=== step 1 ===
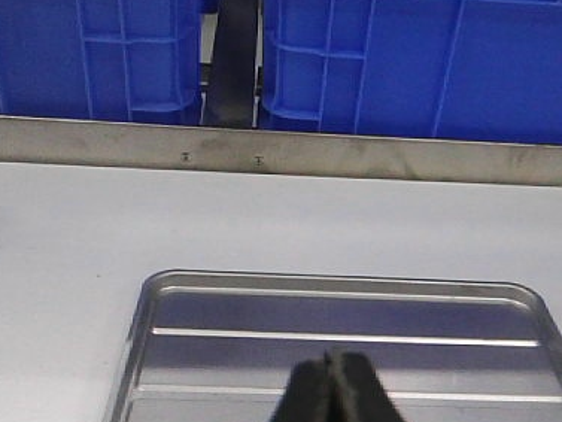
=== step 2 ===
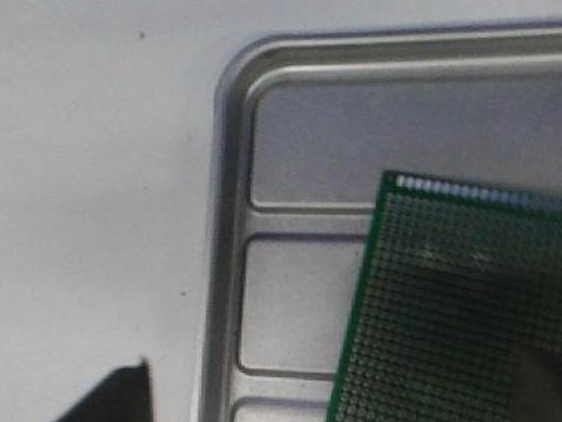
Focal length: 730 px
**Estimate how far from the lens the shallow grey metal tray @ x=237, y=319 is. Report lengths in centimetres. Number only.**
20.6

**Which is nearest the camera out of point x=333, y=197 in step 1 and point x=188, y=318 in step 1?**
point x=188, y=318 in step 1

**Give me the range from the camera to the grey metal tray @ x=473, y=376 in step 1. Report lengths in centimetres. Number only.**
38.6

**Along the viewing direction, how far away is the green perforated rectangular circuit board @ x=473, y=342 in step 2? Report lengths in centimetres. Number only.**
18.7

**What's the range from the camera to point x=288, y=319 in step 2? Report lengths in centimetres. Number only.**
20.2

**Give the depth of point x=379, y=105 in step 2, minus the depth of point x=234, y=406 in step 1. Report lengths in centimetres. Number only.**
-15.3

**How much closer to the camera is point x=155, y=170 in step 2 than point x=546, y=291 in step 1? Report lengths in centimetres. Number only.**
23.9

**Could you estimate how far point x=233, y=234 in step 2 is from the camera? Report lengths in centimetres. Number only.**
20.9

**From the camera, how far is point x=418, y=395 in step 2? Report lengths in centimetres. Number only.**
18.8

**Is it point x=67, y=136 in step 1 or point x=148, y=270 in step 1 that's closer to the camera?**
point x=148, y=270 in step 1

